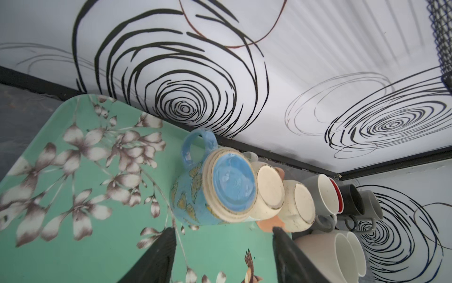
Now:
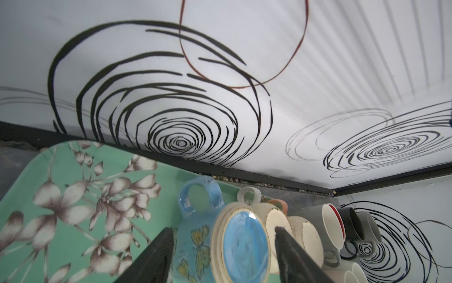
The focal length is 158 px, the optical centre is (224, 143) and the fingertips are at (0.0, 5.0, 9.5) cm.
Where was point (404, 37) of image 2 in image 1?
out of view
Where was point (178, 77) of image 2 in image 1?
[179, 35]
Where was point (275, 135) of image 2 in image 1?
[273, 103]
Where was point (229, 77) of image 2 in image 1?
[225, 36]
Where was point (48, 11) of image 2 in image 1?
out of view
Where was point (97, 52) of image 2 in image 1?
[111, 10]
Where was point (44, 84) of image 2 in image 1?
[69, 42]
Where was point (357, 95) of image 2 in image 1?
[350, 56]
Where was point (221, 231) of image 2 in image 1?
[212, 162]
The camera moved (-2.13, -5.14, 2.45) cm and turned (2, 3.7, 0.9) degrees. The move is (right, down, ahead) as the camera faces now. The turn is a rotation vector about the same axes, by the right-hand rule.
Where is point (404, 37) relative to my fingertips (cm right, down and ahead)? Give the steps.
Match in image 1: out of view, so can't triangulate
Depth ≈ 16.3 cm
Right of the camera ≈ 18.6 cm
Down from the camera ≈ -10.2 cm
Offset = (right, down, depth) − fingertips = (18.6, -10.2, 16.3) − (0.0, 5.0, 9.5) = (18.6, -15.2, 6.8) cm
Between the fingers? no
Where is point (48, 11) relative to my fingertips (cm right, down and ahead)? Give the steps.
Match in image 1: out of view, so can't triangulate
Depth ≈ 12.1 cm
Right of the camera ≈ -13.5 cm
Down from the camera ≈ -9.5 cm
Offset = (right, down, depth) − fingertips = (-13.5, -9.5, 12.1) − (0.0, 5.0, 9.5) = (-13.5, -14.5, 2.6) cm
Between the fingers? no
